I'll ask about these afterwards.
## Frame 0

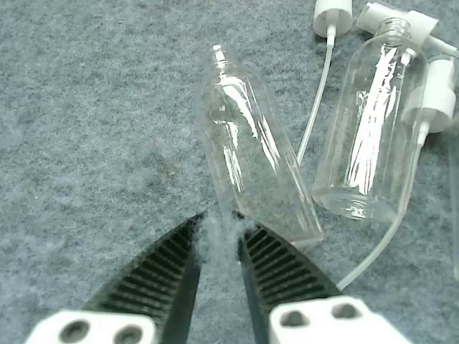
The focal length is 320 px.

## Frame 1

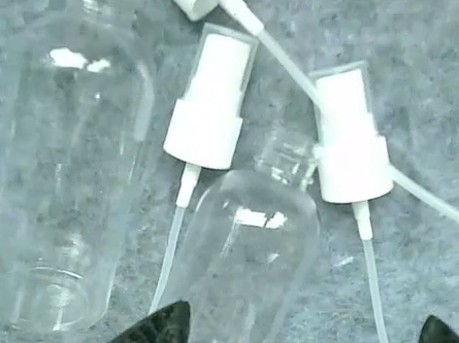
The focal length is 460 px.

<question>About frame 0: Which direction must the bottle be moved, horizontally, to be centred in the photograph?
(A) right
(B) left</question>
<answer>(B) left</answer>
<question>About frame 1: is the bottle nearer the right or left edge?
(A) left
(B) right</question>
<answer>(A) left</answer>
